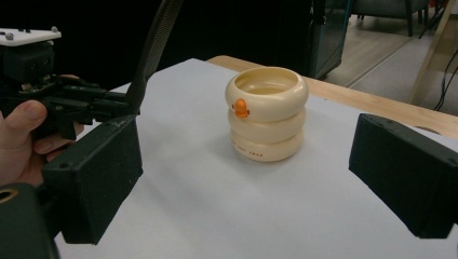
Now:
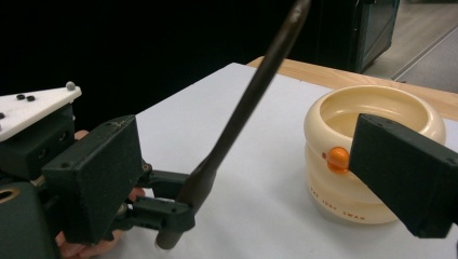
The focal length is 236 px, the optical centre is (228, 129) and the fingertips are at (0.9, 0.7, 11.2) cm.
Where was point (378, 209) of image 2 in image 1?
[271, 147]
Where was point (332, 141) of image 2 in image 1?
[237, 96]
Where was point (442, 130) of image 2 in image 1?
[303, 90]
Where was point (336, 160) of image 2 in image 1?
[239, 107]
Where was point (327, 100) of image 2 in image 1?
[243, 76]
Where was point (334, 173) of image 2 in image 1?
[239, 118]
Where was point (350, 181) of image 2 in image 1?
[250, 125]
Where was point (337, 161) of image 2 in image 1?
[240, 108]
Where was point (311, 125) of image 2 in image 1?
[228, 90]
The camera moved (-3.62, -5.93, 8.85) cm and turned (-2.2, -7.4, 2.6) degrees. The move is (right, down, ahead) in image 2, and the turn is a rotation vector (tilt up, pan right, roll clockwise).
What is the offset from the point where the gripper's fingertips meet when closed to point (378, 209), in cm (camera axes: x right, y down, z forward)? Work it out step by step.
Same point in image 1: (271, 147)
Lens distortion: small
Corrected for the turn = (271, 147) rotated by (2.2, 7.4, -2.6) degrees = (304, 136)
Shift in x = 304 - 378 = -74 px
Pixels from centre = 304 - 228 = 76 px
Depth = (focal length * move right - pixels from centre * move ahead) / shift = (236 * (-3.62) - 76 * 8.85) / (-74) = (-854.32 - 672.6) / (-74) = -1526.92 / (-74) = 20.6 cm
Right of the camera ≈ 13.2 cm
Down from the camera ≈ 7.2 cm
From the fingertips = (right, down, depth) - fingertips = (13.2, 7.2, 20.6) - (0.9, 0.7, 11.2) = (12.3, 6.5, 9.4) cm
Would the fingertips close on that exact spot? no
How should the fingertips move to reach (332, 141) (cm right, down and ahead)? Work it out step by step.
Same point in image 1: (237, 96)
Lens distortion: small
Corrected for the turn = (237, 96) rotated by (2.2, 7.4, -2.6) degrees = (266, 85)
Shift in x = 266 - 332 = -66 px
Pixels from centre = 266 - 228 = 38 px
Depth = (focal length * move right - pixels from centre * move ahead) / shift = (236 * (-3.62) - 38 * 8.85) / (-66) = (-854.32 - 336.3) / (-66) = -1190.62 / (-66) = 18.0 cm
Right of the camera = (x - centre x) * depth / focal length = (332 - 228) * 18.0 / 236 = 7.9 cm
Down from the camera = (y - centre y) * depth / focal length = (141 - 129) * 18.0 / 236 = 0.9 cm
From the fingertips = (right, down, depth) - fingertips = (7.9, 0.9, 18.0) - (0.9, 0.7, 11.2) = (7.0, 0.2, 6.8) cm
Would the fingertips close on that exact spot? no
